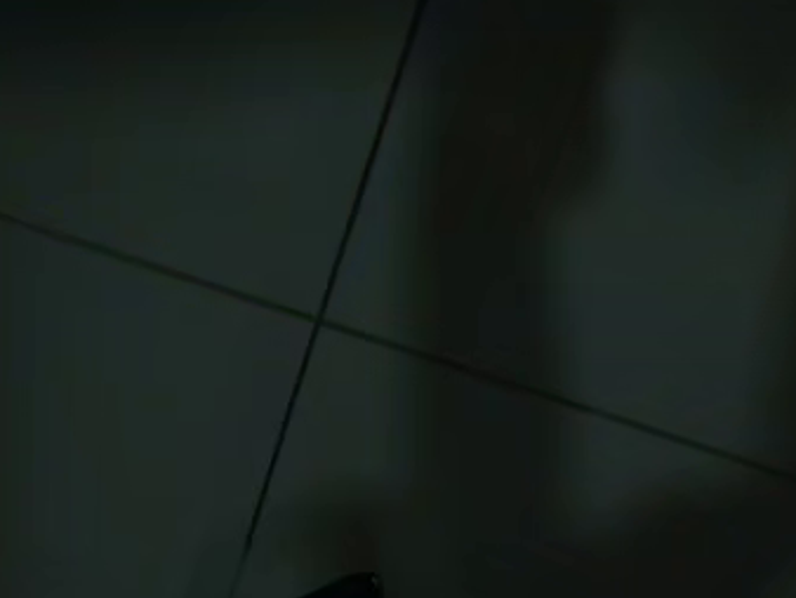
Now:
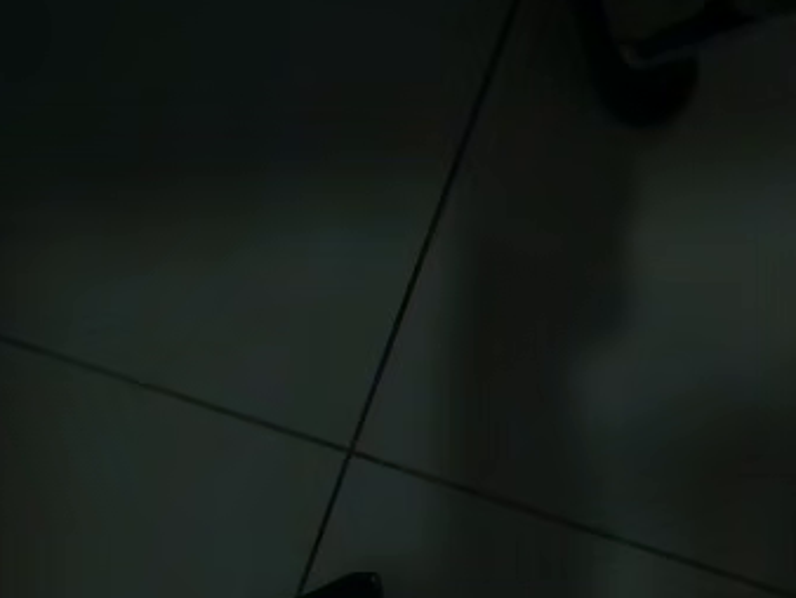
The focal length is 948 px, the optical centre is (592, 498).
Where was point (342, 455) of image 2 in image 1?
[310, 325]
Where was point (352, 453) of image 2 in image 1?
[320, 322]
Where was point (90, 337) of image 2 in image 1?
[34, 196]
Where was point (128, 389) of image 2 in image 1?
[79, 253]
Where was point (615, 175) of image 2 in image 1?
[593, 16]
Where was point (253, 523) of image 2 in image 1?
[218, 398]
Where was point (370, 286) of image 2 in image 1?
[334, 139]
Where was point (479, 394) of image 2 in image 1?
[451, 258]
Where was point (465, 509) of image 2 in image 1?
[439, 382]
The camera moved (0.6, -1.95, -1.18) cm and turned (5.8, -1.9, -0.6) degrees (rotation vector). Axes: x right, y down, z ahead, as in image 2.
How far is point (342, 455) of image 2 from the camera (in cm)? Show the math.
Same point in image 1: (310, 325)
Lens distortion: small
Corrected for the turn = (310, 325) rotated by (-5.8, 1.9, 0.6) degrees = (349, 421)
Parallax in y = 421 - 455 = -34 px
Pixels from centre = 421 - 498 = -77 px
Depth = (focal length * move down - pixels from centre * move ahead) / parallax = (948 * (-1.95) - (-77) * (-1.18)) / (-34) = (-1848.6 - 90.86) / (-34) = -1939.46 / (-34) = 57.0 cm
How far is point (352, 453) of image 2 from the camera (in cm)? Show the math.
Same point in image 1: (320, 322)
Lens distortion: small
Corrected for the turn = (320, 322) rotated by (-5.8, 1.9, 0.6) degrees = (358, 418)
Parallax in y = 418 - 453 = -35 px
Pixels from centre = 418 - 498 = -80 px
Depth = (focal length * move down - pixels from centre * move ahead) / parallax = (948 * (-1.95) - (-80) * (-1.18)) / (-35) = (-1848.6 - 94.4) / (-35) = -1943 / (-35) = 55.5 cm
